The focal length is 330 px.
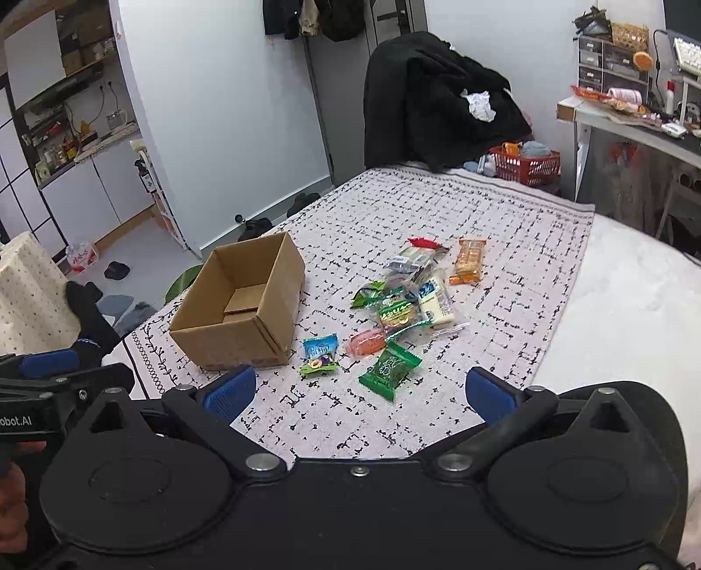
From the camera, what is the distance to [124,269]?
1.568m

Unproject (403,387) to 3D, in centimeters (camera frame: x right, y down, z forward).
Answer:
(5.0, 11.2, 36.2)

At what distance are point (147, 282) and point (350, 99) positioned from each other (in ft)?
4.662

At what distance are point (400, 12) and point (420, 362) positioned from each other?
131.6 centimetres

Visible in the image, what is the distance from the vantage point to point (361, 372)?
1.279ft

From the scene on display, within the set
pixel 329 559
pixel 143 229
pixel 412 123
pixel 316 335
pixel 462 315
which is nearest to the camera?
pixel 329 559

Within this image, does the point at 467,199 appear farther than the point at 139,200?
No

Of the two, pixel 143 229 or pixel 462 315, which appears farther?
pixel 143 229

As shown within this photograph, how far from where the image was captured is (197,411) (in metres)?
0.073

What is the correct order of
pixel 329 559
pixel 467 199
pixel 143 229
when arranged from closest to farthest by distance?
1. pixel 329 559
2. pixel 467 199
3. pixel 143 229

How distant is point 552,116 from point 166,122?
1.510m

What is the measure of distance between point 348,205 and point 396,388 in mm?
480

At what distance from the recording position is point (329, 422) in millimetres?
345

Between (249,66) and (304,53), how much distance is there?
331 millimetres

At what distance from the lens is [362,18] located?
3.455 ft

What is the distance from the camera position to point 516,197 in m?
0.637

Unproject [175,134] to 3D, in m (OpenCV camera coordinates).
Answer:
(-0.818, -0.687, 1.158)

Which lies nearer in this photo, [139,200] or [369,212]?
[369,212]

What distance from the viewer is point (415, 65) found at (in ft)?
2.141

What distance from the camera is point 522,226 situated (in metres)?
0.557

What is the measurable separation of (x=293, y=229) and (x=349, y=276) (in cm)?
22.4

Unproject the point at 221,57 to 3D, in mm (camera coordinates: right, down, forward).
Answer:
(-637, -1066, 1121)

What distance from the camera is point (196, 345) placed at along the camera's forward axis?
0.396 m
